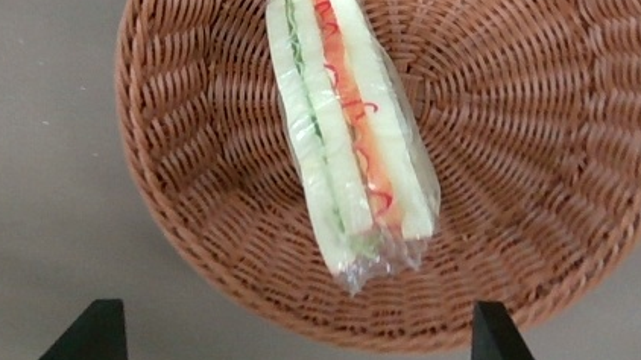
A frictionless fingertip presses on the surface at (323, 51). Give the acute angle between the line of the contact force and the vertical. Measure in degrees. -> 43°
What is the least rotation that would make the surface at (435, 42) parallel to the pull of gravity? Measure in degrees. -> 81°
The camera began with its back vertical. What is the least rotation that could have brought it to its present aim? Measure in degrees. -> 66°
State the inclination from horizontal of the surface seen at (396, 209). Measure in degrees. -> 37°
